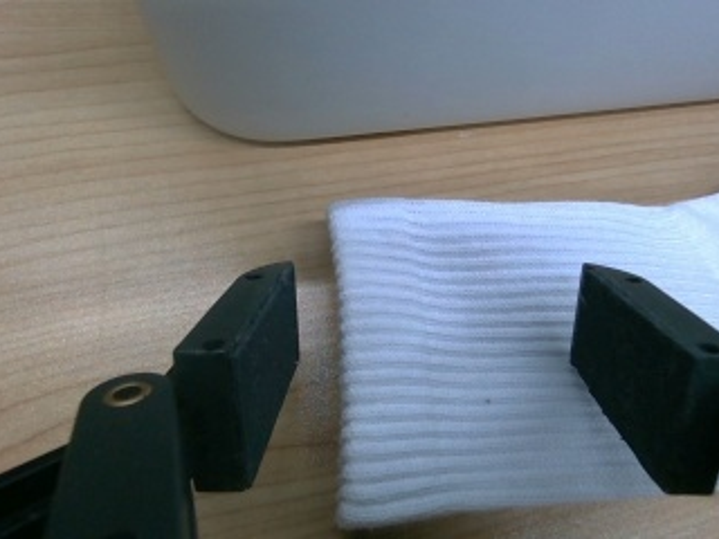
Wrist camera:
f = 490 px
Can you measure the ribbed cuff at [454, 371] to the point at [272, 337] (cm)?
7.0
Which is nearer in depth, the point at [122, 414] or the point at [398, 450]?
point at [122, 414]
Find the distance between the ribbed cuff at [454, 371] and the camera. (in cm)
14.3
